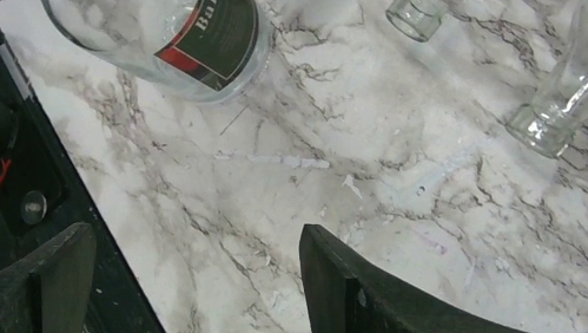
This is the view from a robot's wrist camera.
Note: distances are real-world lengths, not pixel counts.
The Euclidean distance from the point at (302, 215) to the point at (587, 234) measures 0.162 metres.
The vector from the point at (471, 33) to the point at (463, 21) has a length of 0.010 metres.
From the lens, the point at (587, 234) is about 0.303 metres away.
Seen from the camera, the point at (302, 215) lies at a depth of 0.354 metres.
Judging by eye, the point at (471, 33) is 0.337 metres from the camera.
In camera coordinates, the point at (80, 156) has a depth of 0.420 metres.
